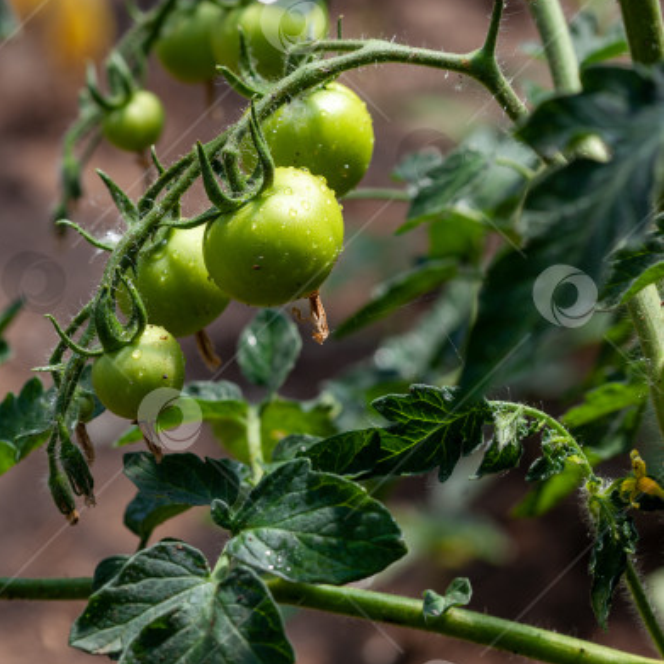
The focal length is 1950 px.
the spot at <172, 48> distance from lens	719 millimetres
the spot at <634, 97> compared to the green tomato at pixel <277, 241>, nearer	the spot at <634, 97>
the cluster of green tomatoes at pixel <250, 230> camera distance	522 millimetres
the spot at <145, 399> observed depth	541 millimetres
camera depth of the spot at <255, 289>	527 millimetres
